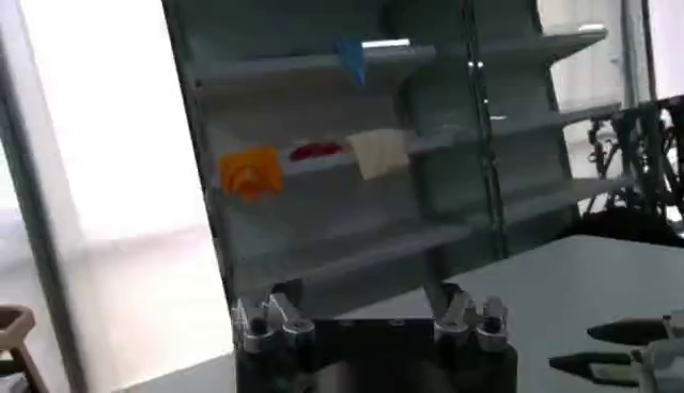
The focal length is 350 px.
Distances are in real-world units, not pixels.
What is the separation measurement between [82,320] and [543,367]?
1754 millimetres

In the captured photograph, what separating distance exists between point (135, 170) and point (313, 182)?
30.39 inches

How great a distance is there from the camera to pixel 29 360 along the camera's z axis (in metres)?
1.220

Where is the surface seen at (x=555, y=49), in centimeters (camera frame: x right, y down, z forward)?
(102.1, -72.9, 168.4)

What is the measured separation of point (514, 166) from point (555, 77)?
593mm

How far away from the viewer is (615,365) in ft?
0.865

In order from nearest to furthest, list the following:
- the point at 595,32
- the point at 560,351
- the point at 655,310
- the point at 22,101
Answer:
the point at 560,351 < the point at 655,310 < the point at 22,101 < the point at 595,32

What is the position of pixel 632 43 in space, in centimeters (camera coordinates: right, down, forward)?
(174.0, -95.0, 210.9)

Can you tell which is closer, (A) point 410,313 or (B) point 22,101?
(A) point 410,313

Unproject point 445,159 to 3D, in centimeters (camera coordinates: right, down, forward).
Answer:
(49.2, -20.0, 170.2)

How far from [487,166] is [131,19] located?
61.86 inches

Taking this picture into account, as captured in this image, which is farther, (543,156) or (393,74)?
(543,156)

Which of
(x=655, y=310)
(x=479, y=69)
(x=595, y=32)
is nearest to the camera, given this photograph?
(x=655, y=310)

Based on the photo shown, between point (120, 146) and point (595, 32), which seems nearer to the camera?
point (120, 146)

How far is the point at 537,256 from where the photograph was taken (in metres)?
0.752

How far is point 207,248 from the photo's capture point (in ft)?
5.238

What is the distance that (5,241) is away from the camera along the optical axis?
141.5 cm

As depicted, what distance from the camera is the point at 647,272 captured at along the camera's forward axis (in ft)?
1.923

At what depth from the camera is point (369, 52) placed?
4.169ft

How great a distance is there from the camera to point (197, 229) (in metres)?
1.585

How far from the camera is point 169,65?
1.523m

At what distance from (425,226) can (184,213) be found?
106.2cm

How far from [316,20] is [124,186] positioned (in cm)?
111.2
